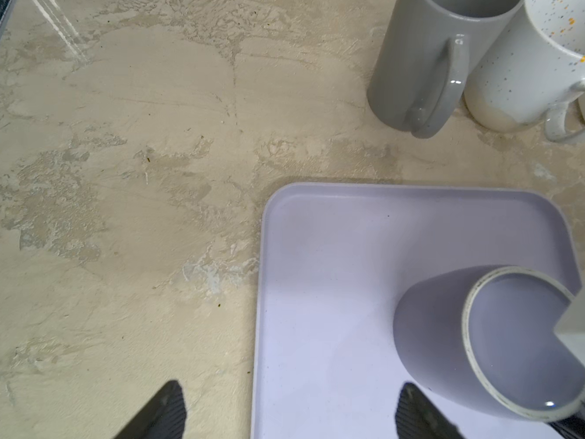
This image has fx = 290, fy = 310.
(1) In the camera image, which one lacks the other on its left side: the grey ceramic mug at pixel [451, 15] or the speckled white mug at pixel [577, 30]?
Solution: the grey ceramic mug
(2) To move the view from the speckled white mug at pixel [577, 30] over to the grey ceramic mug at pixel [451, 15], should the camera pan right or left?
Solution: left
